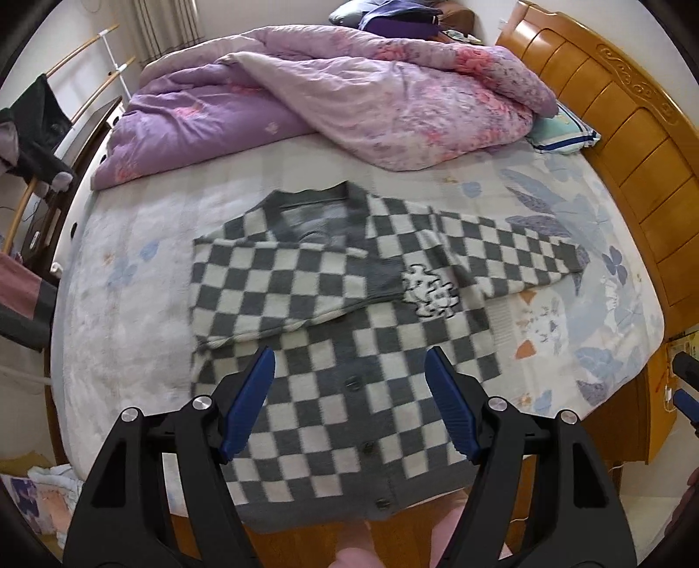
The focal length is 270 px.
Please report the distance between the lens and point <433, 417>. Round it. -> 37 centimetres
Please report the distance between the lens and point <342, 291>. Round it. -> 45 centimetres
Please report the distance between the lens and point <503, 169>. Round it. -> 62 centimetres
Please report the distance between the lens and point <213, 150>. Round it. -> 59 centimetres
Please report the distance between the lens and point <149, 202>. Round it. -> 54 centimetres
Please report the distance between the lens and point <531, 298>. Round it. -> 48 centimetres
